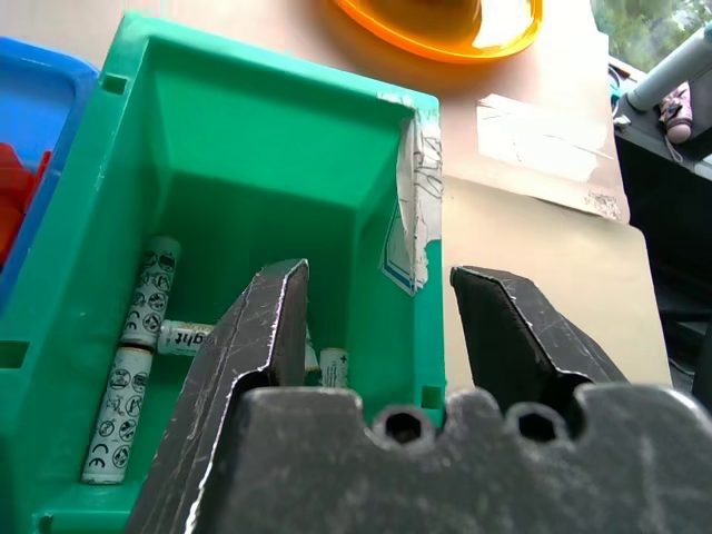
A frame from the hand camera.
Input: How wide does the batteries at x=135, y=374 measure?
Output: 13 mm
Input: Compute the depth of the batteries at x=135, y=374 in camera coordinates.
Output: 157 mm
